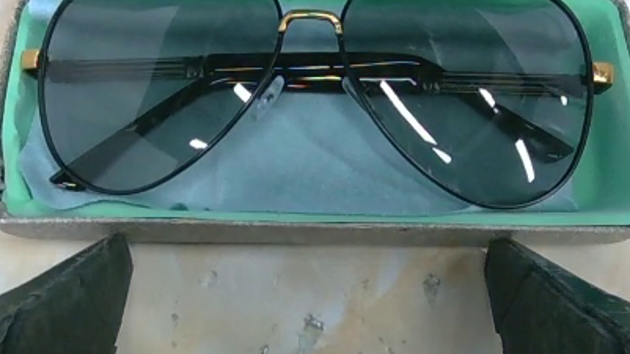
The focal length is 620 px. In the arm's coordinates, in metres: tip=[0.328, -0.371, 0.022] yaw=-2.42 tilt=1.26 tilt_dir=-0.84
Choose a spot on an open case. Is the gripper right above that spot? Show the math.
Open case: at (313, 225)
Going straight down, the gripper lands at: (309, 260)
Error right in the image ≈ 0.002 m
Error up in the image ≈ 0.005 m
Image right, in the arm's axes = (cos(yaw), sin(yaw)) = (cos(-2.42), sin(-2.42)) = (-0.751, -0.661)
Image up, in the arm's axes = (-sin(yaw), cos(yaw)) = (0.661, -0.751)
Move = error right * image right + error up * image up = 0.002 * (-0.751, -0.661) + 0.005 * (0.661, -0.751) = (0.002, -0.005) m
Goal = tip + move = (0.328, -0.371) + (0.002, -0.005) = (0.330, -0.376) m
Distance to move = sqrt(0.002^2 + (-0.005)^2) = 0.005 m
Lined up (within 0.02 m)? 0.005 < 0.02, so yes
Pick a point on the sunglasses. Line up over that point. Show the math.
Sunglasses: at (313, 82)
Going straight down, the gripper lands at: (309, 260)
Error right in the image ≈ 0.002 m
Error up in the image ≈ 0.043 m
Image right, in the arm's axes = (cos(yaw), sin(yaw)) = (cos(-2.42), sin(-2.42)) = (-0.751, -0.661)
Image up, in the arm's axes = (-sin(yaw), cos(yaw)) = (0.661, -0.751)
Move = error right * image right + error up * image up = 0.002 * (-0.751, -0.661) + 0.043 * (0.661, -0.751) = (0.027, -0.034) m
Goal = tip + move = (0.328, -0.371) + (0.027, -0.034) = (0.355, -0.405) m
Distance to move = sqrt(0.027^2 + (-0.034)^2) = 0.043 m
Lined up before the move (within 0.02 m)? 0.043 >= 0.02, so no
